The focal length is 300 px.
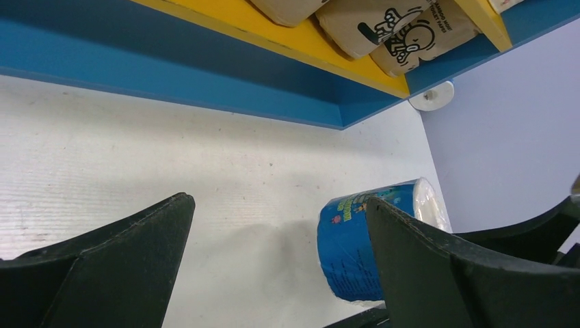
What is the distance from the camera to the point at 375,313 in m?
0.471

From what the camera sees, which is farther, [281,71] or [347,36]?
[281,71]

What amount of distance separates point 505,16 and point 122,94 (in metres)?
0.457

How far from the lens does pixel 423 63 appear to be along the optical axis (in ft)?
1.411

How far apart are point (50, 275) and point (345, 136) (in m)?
0.524

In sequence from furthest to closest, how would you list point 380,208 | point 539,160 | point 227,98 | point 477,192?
point 477,192, point 539,160, point 227,98, point 380,208

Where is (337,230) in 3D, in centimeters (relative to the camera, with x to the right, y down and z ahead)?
(4.7, 6.0, 28.4)

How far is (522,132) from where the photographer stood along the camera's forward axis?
0.692m

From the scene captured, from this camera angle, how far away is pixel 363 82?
1.236ft

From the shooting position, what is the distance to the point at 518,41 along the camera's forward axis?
352 mm

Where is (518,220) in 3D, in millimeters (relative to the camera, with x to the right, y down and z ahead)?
(536, 123, 682)

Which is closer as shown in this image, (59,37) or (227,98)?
(59,37)

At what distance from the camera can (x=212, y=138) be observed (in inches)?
14.30

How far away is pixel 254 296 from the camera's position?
1.117 feet

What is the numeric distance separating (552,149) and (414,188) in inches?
24.29

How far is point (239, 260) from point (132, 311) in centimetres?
25.4

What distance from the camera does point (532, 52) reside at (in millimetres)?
690

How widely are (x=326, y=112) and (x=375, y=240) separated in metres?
0.411

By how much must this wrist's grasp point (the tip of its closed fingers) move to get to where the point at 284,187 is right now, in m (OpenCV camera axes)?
(0.000, 0.011, 0.269)

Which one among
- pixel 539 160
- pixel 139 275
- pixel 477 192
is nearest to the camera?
pixel 139 275

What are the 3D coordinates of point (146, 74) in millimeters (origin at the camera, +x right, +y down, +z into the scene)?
(-155, -102, 321)

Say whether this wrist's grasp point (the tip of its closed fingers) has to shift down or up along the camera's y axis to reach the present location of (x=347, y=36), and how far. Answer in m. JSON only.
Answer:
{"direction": "up", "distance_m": 0.155}

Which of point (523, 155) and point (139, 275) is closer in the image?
point (139, 275)

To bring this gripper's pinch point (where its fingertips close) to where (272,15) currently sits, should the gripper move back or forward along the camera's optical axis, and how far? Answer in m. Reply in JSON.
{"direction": "forward", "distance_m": 0.114}

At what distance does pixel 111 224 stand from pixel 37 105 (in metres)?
0.234

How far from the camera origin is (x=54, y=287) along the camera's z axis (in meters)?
0.062

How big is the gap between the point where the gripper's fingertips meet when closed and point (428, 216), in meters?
0.173
